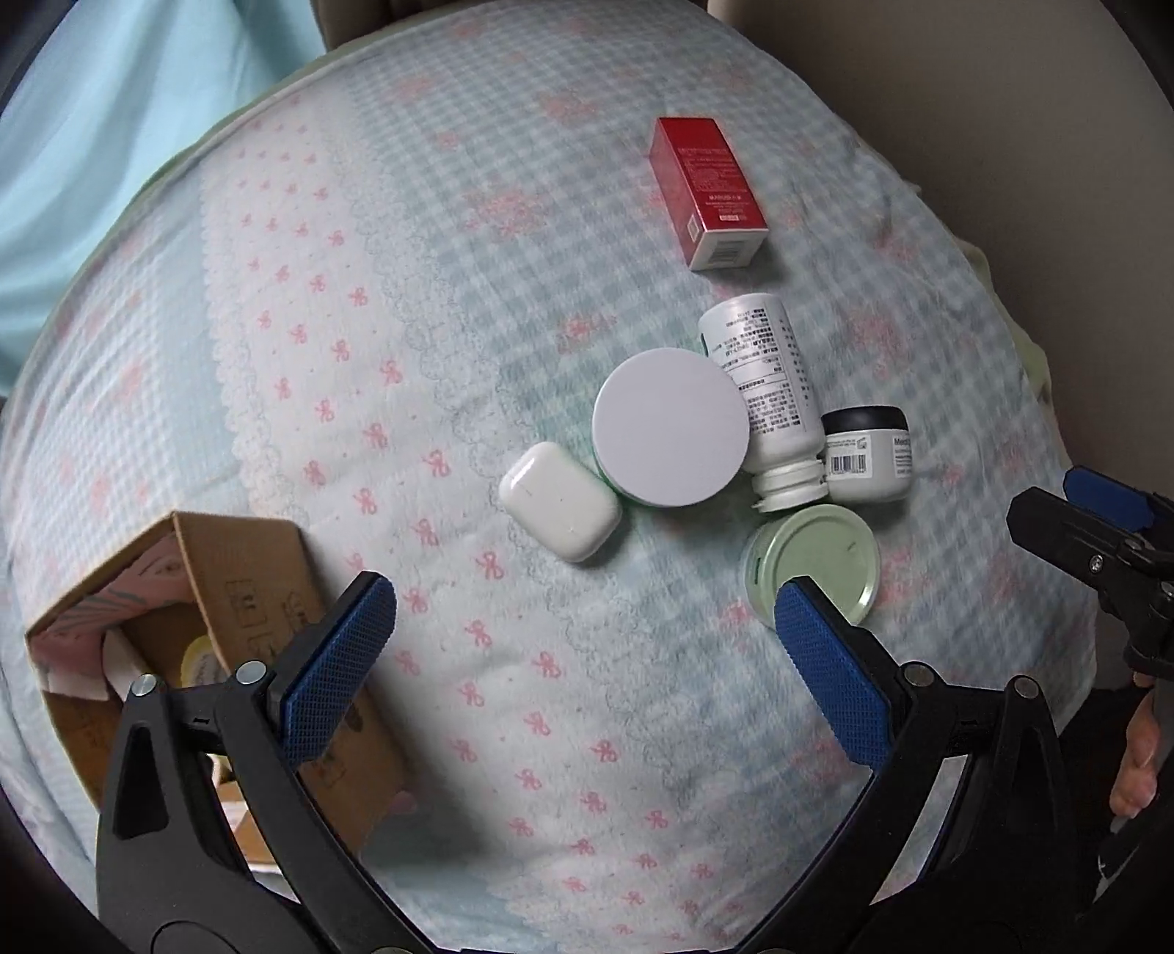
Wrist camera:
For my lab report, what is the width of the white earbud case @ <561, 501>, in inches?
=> 2.3 in, roughly.
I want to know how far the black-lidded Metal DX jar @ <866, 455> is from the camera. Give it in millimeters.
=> It's 194 mm away.
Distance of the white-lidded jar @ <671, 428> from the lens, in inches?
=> Maybe 7.5 in.
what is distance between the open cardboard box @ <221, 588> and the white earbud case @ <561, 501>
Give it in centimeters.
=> Just about 16.9 cm.
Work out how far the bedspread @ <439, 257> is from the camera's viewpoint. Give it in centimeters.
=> The bedspread @ <439, 257> sits about 25.7 cm away.
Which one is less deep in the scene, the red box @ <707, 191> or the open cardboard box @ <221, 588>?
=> The open cardboard box is closer to the camera.
